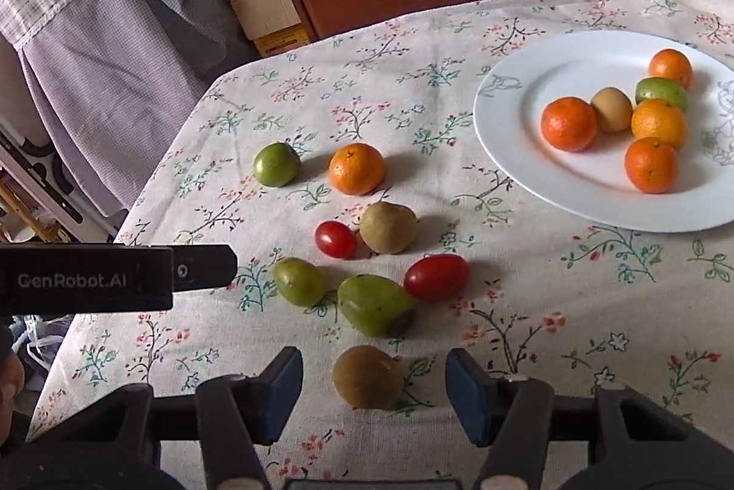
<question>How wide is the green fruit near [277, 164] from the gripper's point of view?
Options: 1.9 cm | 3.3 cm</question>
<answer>3.3 cm</answer>
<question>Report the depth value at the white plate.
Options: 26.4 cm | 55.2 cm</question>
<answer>26.4 cm</answer>
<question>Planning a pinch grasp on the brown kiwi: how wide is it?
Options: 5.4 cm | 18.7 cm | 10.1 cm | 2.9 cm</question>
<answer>2.9 cm</answer>
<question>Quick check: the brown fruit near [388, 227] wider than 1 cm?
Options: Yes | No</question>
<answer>Yes</answer>
